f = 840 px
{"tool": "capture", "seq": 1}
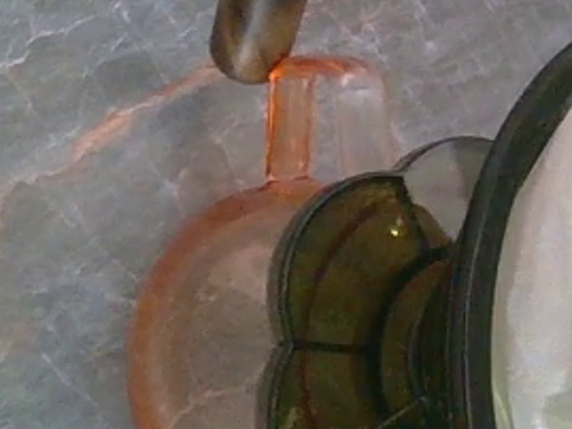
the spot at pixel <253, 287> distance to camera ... 0.252 meters.
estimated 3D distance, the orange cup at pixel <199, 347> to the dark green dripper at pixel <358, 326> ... 0.087 meters.
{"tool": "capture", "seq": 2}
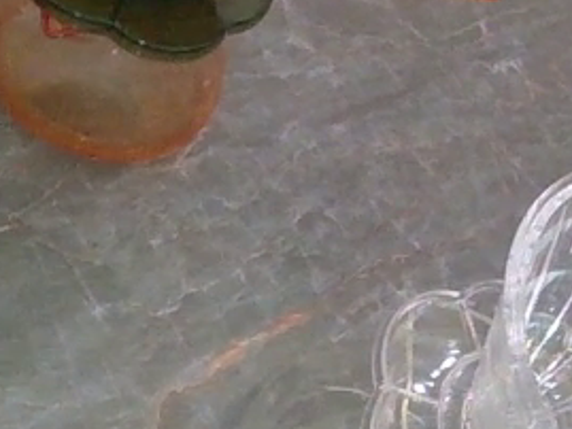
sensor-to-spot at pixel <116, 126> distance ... 0.355 meters.
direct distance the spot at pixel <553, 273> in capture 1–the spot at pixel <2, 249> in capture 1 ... 0.173 meters.
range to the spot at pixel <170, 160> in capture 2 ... 0.381 meters.
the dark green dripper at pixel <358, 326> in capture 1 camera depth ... 0.168 meters.
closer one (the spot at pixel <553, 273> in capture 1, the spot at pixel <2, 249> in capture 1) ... The spot at pixel <553, 273> in capture 1.
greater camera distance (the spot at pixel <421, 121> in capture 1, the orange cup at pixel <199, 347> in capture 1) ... The spot at pixel <421, 121> in capture 1.
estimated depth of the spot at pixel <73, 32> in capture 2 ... 0.290 meters.
